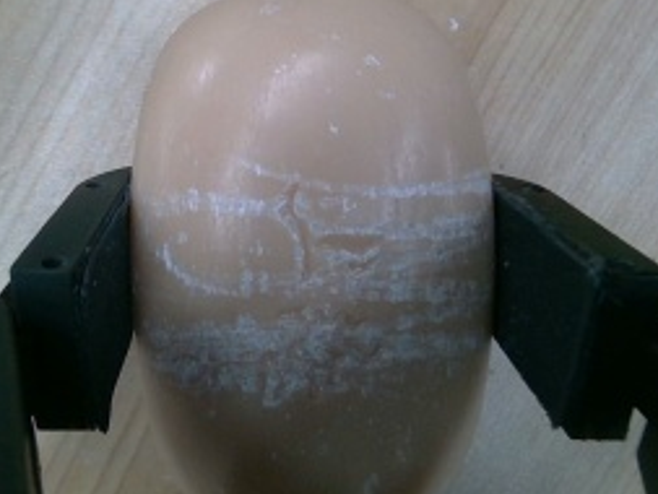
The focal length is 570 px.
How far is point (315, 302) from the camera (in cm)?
6.8
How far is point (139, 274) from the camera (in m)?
0.08
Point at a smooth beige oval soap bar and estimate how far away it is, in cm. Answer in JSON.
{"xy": [313, 183], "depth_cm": 6.7}
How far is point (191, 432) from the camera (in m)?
0.07
